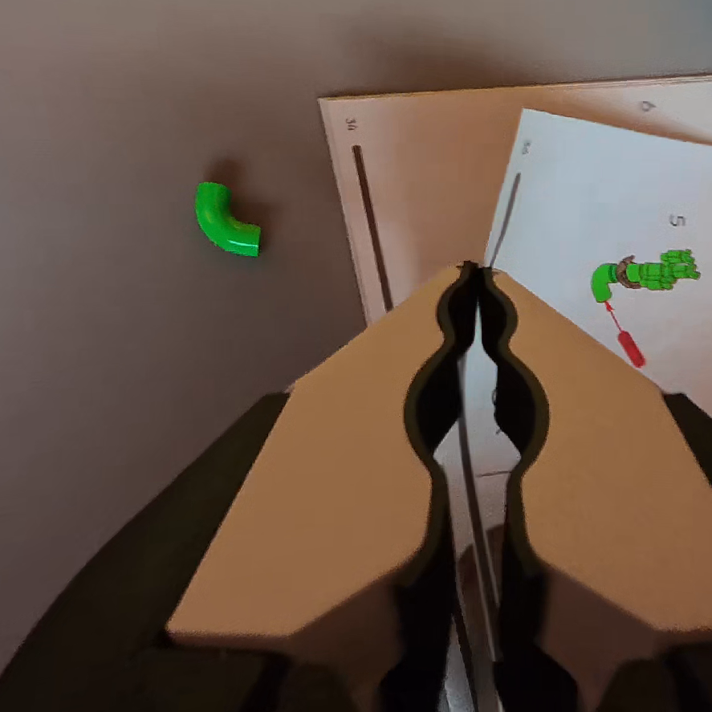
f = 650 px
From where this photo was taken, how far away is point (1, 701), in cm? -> 6.9 cm.
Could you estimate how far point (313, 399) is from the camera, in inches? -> 3.9 in.
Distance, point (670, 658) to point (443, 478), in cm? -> 3.3 cm.
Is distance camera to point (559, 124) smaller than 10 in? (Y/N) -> Y.
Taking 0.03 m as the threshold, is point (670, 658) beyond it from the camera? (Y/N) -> Y.
